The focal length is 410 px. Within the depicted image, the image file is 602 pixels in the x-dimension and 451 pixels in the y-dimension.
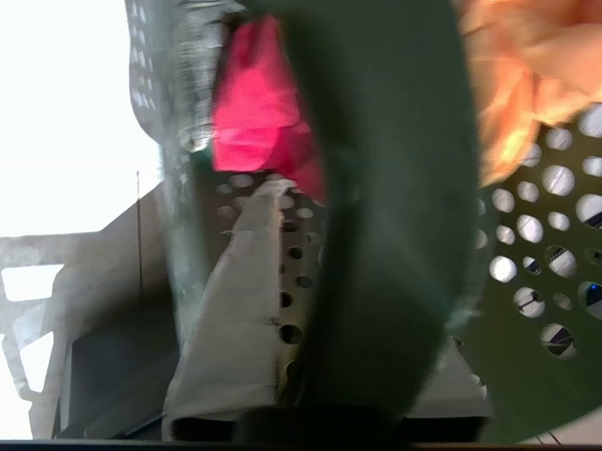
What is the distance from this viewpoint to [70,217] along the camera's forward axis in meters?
0.440

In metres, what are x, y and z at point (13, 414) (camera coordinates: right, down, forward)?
(-0.432, 0.285, 0.563)

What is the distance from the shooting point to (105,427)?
32.1 centimetres

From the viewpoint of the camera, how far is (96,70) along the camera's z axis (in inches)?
14.94

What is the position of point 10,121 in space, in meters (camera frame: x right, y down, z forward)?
(-0.279, -0.100, 0.364)

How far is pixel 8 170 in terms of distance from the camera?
0.384 metres

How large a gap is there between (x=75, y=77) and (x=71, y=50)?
2.4 centimetres

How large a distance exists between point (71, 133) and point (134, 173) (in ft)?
0.255

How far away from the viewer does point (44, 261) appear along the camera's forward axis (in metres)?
0.454

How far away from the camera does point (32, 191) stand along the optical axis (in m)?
0.406

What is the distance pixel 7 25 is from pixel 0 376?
455mm

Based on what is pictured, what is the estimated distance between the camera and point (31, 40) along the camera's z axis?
342mm

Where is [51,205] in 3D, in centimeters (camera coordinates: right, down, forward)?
(-27.6, -2.2, 42.4)

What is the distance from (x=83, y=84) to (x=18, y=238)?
0.626 feet

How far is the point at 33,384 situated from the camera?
54.6cm

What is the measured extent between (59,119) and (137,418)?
0.293 meters

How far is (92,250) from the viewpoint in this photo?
1.554 ft

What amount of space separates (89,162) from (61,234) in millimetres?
97
